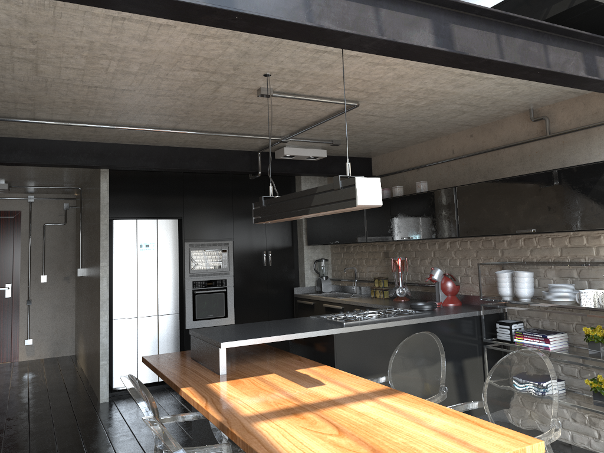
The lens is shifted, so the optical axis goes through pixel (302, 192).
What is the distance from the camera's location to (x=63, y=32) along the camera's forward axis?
2.34 metres

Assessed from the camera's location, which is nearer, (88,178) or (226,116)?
(226,116)

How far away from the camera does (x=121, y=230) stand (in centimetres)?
570

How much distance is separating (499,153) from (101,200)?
397 centimetres

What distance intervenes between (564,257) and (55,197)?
7.21 meters

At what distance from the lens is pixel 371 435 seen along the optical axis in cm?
203

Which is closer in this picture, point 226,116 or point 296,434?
point 296,434

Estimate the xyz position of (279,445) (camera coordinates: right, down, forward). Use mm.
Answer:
(-86, 954, 1967)

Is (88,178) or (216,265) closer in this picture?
(216,265)

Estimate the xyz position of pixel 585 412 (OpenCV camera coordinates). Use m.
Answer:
(1.98, 1.54, 3.66)

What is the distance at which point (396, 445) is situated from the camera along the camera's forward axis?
1920mm

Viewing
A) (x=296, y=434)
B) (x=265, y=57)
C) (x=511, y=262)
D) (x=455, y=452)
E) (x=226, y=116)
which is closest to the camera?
(x=455, y=452)

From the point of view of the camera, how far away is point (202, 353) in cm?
347

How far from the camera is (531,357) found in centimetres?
249

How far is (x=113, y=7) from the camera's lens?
5.48ft

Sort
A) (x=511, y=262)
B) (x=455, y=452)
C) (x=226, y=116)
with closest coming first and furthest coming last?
(x=455, y=452)
(x=226, y=116)
(x=511, y=262)

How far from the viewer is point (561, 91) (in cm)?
359

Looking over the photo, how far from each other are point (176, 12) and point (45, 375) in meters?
6.42

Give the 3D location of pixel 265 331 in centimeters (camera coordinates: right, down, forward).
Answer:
(-25, 94, 353)

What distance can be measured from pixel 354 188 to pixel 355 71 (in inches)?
45.7

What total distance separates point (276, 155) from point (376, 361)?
7.56 feet

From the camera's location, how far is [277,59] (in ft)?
9.15

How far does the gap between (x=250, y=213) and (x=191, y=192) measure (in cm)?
77
